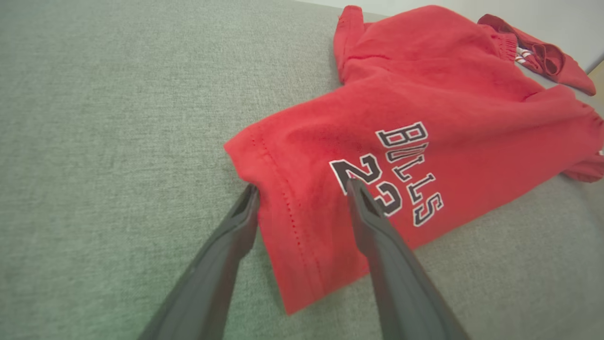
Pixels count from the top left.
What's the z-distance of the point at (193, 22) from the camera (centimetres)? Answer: 20.2 cm
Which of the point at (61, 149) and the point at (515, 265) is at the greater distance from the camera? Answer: The point at (515, 265)
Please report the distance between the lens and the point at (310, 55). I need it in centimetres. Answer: 20.2 cm
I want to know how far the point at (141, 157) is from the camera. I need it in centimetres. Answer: 11.8 cm
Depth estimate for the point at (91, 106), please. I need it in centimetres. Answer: 12.8 cm
